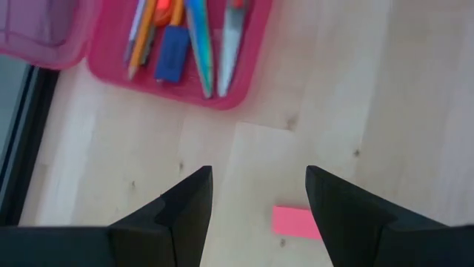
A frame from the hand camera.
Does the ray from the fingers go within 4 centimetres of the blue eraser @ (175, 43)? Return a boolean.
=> false
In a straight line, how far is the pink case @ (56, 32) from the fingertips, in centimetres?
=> 26.1 centimetres
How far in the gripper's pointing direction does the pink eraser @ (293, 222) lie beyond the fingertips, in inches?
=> 1.7 inches
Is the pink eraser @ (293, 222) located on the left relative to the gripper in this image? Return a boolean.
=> false
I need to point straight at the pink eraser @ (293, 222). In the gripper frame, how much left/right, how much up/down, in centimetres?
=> 2.9 centimetres to the right and 6.1 centimetres down
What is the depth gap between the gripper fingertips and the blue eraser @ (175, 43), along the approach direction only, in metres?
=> 0.123 metres
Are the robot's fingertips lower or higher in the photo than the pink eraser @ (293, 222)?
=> higher
